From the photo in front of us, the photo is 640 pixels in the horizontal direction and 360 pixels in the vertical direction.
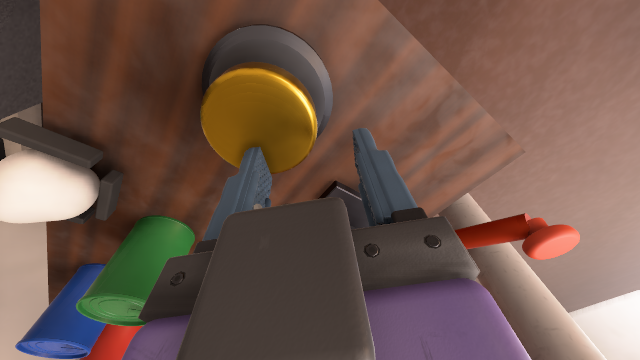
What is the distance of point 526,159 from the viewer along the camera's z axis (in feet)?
4.262

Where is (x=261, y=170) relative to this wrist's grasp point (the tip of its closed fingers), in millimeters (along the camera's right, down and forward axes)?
(-30, 11, -14)

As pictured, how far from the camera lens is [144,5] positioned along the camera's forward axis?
15.0 cm

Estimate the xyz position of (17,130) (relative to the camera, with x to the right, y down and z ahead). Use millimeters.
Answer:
(-233, -38, 175)

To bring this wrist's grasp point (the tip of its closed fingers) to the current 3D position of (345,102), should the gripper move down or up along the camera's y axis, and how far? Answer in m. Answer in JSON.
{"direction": "up", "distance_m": 0.050}

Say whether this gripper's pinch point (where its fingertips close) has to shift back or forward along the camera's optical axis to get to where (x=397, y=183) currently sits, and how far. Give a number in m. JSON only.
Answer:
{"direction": "back", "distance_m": 0.056}

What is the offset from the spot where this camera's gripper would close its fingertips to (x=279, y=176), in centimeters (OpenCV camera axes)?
(-3.7, 1.3, 8.8)

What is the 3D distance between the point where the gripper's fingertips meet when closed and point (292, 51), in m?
0.074

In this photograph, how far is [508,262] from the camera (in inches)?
21.45

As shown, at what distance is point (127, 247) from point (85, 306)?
2.29 inches

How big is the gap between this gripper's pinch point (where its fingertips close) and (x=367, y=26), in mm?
102

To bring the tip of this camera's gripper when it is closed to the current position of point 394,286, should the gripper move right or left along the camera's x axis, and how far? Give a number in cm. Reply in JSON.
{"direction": "right", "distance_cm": 2.7}

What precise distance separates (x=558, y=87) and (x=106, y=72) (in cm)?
156.6

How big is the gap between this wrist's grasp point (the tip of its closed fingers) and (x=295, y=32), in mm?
90

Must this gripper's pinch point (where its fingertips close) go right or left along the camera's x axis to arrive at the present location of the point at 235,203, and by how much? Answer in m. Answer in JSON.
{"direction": "left", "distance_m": 0.033}

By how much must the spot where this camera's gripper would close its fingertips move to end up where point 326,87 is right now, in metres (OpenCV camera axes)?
(0.012, -0.055, 0.020)

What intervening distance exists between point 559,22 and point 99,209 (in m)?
1.466

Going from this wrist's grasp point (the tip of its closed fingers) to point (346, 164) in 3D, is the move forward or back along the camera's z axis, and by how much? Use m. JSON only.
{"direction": "forward", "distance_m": 0.083}

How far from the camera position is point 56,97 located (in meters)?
0.182

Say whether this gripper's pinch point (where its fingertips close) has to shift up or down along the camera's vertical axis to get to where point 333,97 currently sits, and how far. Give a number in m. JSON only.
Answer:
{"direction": "up", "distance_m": 0.054}
